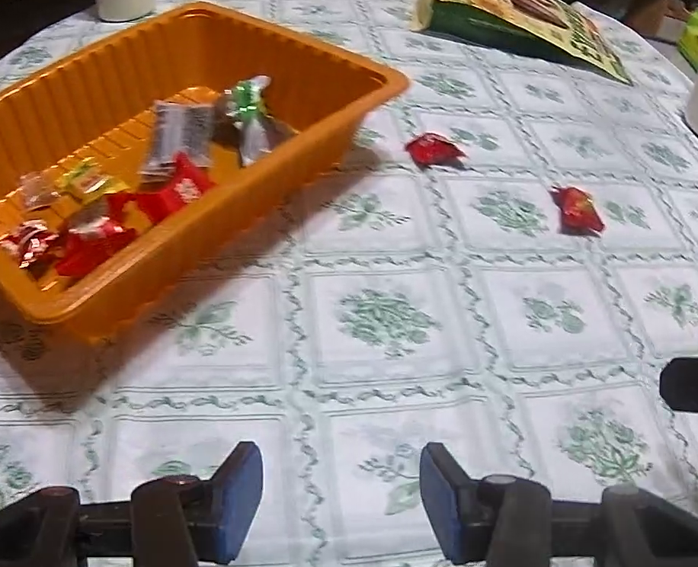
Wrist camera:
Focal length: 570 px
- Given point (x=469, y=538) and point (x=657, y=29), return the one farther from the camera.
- The farther one is point (x=657, y=29).
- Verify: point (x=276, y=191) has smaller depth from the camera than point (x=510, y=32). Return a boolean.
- True
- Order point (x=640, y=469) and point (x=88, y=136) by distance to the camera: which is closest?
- Point (x=640, y=469) is in front.
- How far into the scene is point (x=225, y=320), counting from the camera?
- Maybe 0.292 meters.
